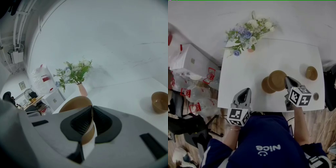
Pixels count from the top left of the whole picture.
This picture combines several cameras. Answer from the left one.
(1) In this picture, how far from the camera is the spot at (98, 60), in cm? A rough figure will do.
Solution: Maybe 39 centimeters.
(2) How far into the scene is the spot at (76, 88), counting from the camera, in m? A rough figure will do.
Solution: The spot at (76, 88) sits about 0.67 meters away.
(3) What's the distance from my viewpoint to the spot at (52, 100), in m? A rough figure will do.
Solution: Looks like 0.79 meters.
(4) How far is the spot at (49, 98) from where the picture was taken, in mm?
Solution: That's 754 millimeters.
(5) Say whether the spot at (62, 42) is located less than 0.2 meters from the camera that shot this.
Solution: No.
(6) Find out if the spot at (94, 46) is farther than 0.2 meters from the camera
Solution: Yes.
